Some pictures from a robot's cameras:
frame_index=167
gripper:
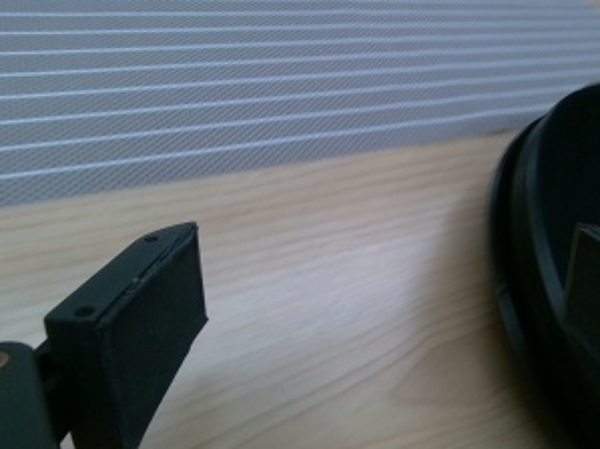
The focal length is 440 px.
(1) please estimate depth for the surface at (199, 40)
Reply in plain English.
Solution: The estimated depth of the surface at (199, 40) from the camera is 21.4 centimetres.
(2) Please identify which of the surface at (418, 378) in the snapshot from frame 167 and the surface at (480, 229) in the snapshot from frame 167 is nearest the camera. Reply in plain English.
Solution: Weighing the surface at (418, 378) in the snapshot from frame 167 against the surface at (480, 229) in the snapshot from frame 167 for camera distance, the nearer is the surface at (418, 378) in the snapshot from frame 167.
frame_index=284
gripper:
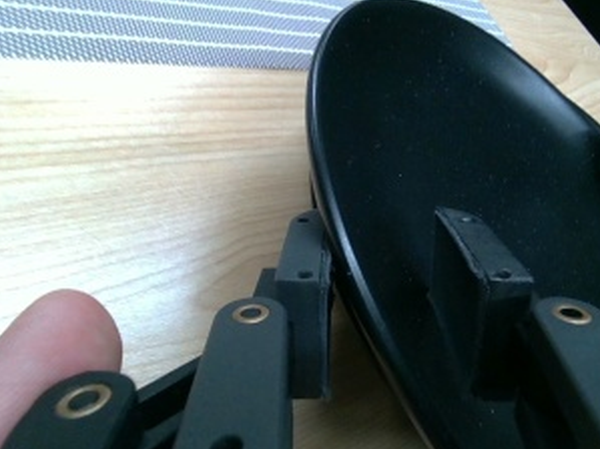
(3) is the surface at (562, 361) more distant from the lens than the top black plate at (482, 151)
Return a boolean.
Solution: false
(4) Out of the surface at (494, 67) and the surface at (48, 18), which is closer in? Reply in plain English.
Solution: Depth-wise, of the surface at (494, 67) and the surface at (48, 18), the nearer is the surface at (48, 18).
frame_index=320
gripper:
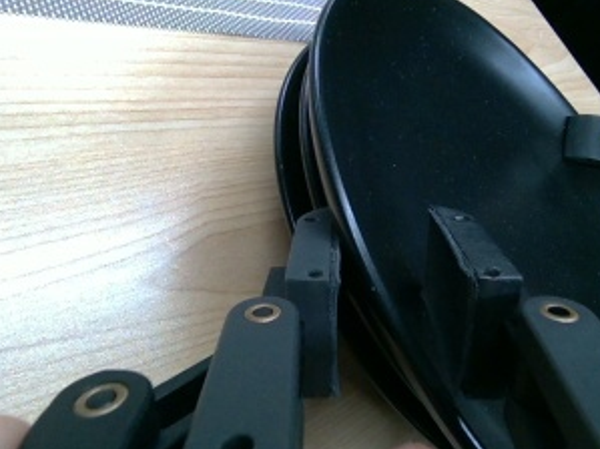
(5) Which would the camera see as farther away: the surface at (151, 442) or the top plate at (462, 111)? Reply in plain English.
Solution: Of the surface at (151, 442) and the top plate at (462, 111), the more distant from the viewpoint is the top plate at (462, 111).
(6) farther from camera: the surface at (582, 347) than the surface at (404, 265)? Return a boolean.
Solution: false
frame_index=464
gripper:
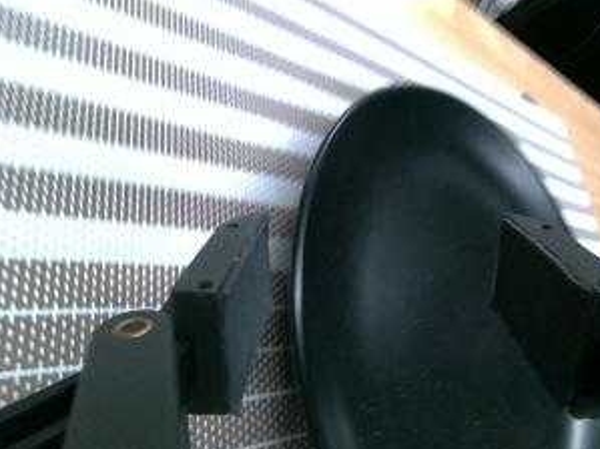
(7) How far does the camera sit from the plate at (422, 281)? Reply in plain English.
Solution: The plate at (422, 281) appears at a camera distance of 17.6 centimetres.
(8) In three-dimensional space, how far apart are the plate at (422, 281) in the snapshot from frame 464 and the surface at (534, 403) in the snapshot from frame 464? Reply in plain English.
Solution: In the real scene, the plate at (422, 281) in the snapshot from frame 464 and the surface at (534, 403) in the snapshot from frame 464 are separated by 8.4 centimetres, point to point.
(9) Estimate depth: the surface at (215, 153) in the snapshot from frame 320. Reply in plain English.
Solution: The range from the camera to the surface at (215, 153) in the snapshot from frame 320 is 15.9 centimetres.
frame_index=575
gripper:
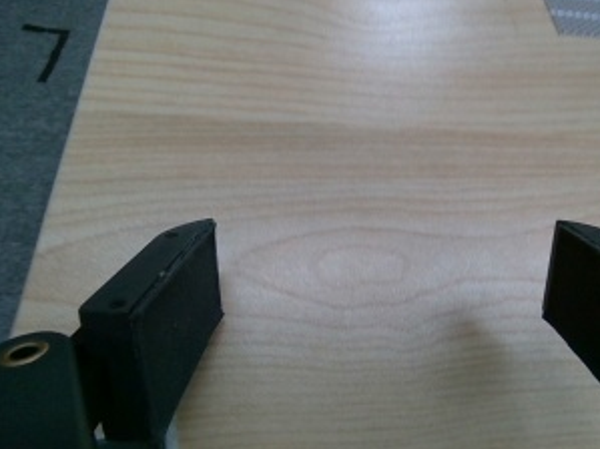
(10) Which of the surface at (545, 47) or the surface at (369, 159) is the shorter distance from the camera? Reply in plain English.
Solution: When the surface at (545, 47) and the surface at (369, 159) are compared by distance to the camera, the closer is the surface at (369, 159).
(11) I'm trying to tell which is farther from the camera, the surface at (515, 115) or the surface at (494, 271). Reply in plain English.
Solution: Ranking the surface at (515, 115) and the surface at (494, 271) by depth, the farther comes out as the surface at (515, 115).
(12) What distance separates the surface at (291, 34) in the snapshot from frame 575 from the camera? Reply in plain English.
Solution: The estimated depth of the surface at (291, 34) in the snapshot from frame 575 from the camera is 15.2 centimetres.
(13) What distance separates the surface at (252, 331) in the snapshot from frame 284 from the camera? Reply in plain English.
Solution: The surface at (252, 331) in the snapshot from frame 284 sits 6.7 centimetres from the camera.
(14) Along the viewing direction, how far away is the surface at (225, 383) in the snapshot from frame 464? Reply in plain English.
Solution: Seen from the camera, the surface at (225, 383) in the snapshot from frame 464 lies at a depth of 7.0 centimetres.
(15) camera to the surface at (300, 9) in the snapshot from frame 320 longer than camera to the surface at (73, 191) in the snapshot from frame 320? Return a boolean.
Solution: true
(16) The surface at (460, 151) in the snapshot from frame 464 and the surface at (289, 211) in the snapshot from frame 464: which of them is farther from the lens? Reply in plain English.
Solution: Checking the surface at (460, 151) in the snapshot from frame 464 against the surface at (289, 211) in the snapshot from frame 464, the farther from the camera turns out to be the surface at (460, 151) in the snapshot from frame 464.
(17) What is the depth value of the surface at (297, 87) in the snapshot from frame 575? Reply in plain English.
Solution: The range from the camera to the surface at (297, 87) in the snapshot from frame 575 is 14.1 centimetres.
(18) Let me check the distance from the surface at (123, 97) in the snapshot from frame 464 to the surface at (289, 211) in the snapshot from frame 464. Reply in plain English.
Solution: The Euclidean distance from the surface at (123, 97) in the snapshot from frame 464 to the surface at (289, 211) in the snapshot from frame 464 measures 6.3 centimetres.
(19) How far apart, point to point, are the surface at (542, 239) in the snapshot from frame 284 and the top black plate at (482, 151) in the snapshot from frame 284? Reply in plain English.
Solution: The surface at (542, 239) in the snapshot from frame 284 and the top black plate at (482, 151) in the snapshot from frame 284 sit about 4.7 centimetres from each other.
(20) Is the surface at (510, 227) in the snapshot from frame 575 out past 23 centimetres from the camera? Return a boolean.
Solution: false
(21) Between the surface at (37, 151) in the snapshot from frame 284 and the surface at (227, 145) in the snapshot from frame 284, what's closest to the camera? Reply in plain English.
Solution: Of the surface at (37, 151) in the snapshot from frame 284 and the surface at (227, 145) in the snapshot from frame 284, the one in front from the camera's view is the surface at (37, 151) in the snapshot from frame 284.
